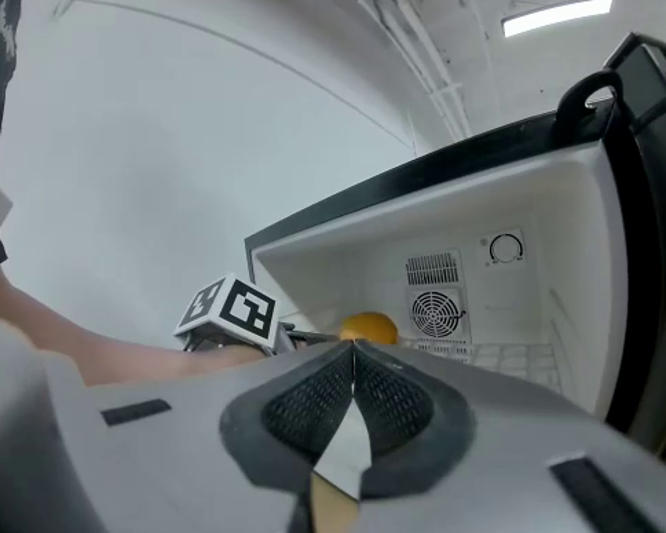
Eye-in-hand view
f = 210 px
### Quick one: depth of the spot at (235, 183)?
Somewhere near 56.3 centimeters.

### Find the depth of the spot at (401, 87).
Close to 169.8 centimeters.

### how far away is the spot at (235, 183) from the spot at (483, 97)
My estimate is 367.4 centimeters.

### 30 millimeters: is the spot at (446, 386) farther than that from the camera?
yes

